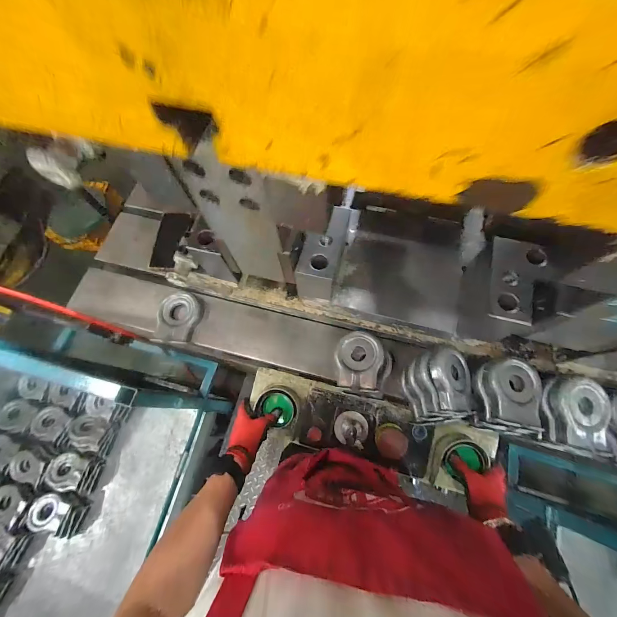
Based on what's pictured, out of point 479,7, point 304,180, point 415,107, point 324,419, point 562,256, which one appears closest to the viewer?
point 479,7

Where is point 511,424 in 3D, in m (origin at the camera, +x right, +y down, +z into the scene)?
(0.341, 0.195, 0.490)

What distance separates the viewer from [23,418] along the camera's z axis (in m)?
0.90

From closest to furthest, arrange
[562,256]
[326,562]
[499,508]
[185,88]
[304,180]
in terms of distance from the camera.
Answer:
1. [185,88]
2. [326,562]
3. [304,180]
4. [562,256]
5. [499,508]

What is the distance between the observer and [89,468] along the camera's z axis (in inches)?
34.30

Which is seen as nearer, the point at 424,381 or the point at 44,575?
the point at 424,381

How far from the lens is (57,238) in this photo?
68.14 inches

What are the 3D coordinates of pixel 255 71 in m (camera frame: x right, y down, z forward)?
(-0.025, -0.110, 0.135)

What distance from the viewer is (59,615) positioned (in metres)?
0.78

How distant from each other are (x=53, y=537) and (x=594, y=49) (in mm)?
1319

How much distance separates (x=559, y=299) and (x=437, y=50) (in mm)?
379

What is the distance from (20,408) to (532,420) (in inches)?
53.32

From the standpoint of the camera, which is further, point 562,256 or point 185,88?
point 562,256

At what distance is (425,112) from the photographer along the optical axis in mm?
133

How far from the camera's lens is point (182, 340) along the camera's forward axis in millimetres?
625

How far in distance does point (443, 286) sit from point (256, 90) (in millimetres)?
482

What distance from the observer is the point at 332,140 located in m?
0.16

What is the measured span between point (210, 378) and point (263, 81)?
988 mm

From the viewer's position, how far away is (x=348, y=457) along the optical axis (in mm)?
485

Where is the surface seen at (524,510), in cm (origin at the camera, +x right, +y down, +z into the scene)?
(56.3, 52.6, 75.8)

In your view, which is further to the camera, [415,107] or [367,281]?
[367,281]

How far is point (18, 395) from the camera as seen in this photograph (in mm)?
966

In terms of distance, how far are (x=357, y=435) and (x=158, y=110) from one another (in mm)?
575
